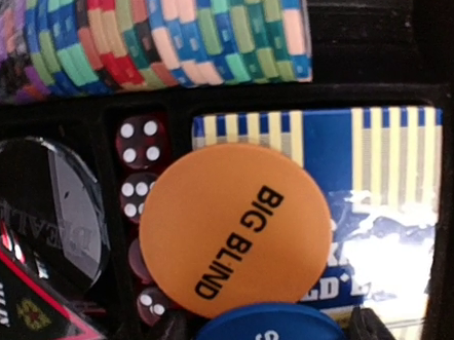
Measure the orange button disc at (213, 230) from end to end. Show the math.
Physical span ≈ 4.7 cm
Opposite edges: (141, 244), (327, 210)
Span in pixels = sqrt((327 - 141)^2 + (244 - 210)^2) = 189 px
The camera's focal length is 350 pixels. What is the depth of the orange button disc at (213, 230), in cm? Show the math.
Distance = focal length * physical span / span in pixels = 350 * 4.7 / 189 = 8.7 cm
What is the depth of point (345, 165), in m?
0.09
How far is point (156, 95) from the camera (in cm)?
8.8
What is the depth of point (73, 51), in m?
0.07
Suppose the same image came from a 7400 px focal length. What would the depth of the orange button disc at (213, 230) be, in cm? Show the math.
Distance = focal length * physical span / span in pixels = 7400 * 4.7 / 189 = 184.0 cm
